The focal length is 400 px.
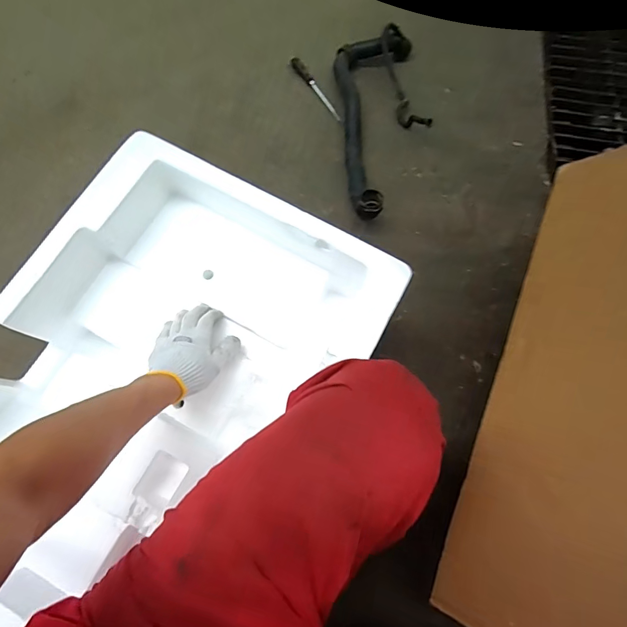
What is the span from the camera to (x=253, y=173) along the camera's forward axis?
1.038 m

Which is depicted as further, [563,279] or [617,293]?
[563,279]

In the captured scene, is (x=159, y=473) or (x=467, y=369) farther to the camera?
(x=467, y=369)

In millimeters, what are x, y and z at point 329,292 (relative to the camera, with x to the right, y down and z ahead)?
(31, -41, 793)

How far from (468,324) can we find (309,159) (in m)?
0.575

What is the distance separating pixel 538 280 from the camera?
60.9 centimetres

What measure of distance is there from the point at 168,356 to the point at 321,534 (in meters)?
0.390

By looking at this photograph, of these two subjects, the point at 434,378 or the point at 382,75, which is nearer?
the point at 434,378

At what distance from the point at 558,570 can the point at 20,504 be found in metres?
0.488

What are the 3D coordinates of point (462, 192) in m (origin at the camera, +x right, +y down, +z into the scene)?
(0.362, -0.295, 0.977)

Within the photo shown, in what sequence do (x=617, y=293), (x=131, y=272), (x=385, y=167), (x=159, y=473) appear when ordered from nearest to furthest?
(x=617, y=293) < (x=159, y=473) < (x=131, y=272) < (x=385, y=167)

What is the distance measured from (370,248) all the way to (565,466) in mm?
388

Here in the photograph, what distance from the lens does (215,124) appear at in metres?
1.075

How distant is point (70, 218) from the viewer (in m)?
0.652

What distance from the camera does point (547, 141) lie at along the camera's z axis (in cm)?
104.0

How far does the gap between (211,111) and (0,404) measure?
85.9 cm

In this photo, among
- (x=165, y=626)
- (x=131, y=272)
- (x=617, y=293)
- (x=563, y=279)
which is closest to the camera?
(x=165, y=626)

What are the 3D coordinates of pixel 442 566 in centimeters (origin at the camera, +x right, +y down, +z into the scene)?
(15.2, 29.8, 47.3)

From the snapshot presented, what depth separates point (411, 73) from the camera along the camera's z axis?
111.4cm

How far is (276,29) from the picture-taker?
1266 mm

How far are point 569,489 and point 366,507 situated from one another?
0.902 feet

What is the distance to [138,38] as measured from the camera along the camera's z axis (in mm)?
1249

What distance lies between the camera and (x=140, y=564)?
1.207 feet
